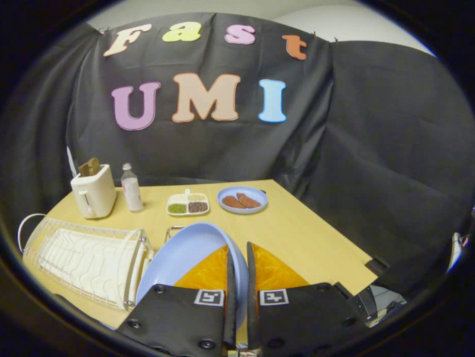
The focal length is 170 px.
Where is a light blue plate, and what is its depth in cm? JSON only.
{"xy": [254, 193], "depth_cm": 69.7}
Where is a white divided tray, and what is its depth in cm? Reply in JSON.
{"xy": [197, 198], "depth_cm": 64.6}
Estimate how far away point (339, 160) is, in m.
0.892
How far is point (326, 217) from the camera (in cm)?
98.7
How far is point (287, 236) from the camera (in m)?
0.464
